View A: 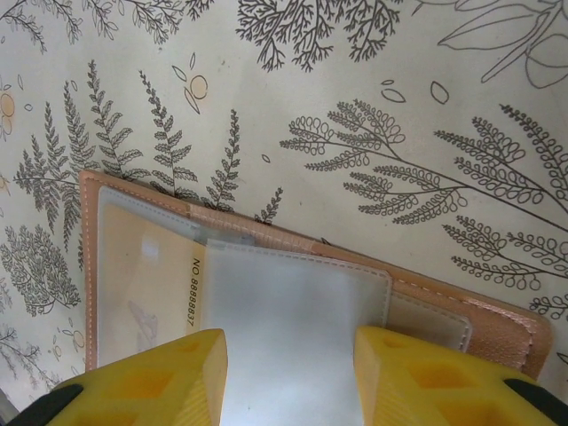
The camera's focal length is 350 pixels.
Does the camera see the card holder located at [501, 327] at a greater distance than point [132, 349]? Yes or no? No.
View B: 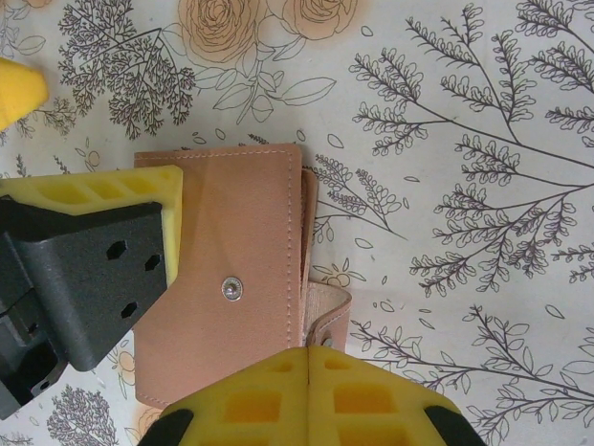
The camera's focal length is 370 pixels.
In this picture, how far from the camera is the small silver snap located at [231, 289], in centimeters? 13.6 centimeters.
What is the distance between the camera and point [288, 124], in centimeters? 13.7 centimeters.
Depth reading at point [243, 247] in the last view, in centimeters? 13.3 centimeters.
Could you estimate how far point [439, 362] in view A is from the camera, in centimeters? 7.1 centimeters.
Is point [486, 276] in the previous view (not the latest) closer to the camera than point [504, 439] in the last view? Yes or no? Yes.
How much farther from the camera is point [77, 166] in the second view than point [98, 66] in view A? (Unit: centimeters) 5.0 centimeters.
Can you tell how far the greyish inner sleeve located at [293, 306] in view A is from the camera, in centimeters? 9.9 centimeters.
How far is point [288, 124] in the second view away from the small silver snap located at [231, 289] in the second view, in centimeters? 6.3 centimeters.
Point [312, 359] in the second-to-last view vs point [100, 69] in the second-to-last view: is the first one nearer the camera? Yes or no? Yes.
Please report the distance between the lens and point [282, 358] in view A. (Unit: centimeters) 10.3 centimeters.
